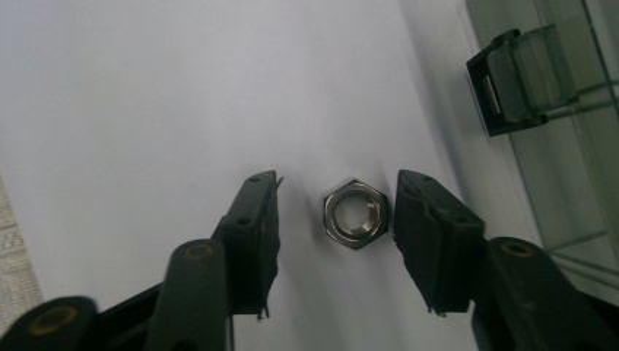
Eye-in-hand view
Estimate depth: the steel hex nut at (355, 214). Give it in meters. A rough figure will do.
0.11
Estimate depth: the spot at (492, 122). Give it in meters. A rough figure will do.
0.10
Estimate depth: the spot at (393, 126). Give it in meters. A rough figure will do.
0.11
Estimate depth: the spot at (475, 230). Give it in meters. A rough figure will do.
0.07
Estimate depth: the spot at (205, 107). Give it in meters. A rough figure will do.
0.11
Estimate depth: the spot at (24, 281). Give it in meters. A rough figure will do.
0.12
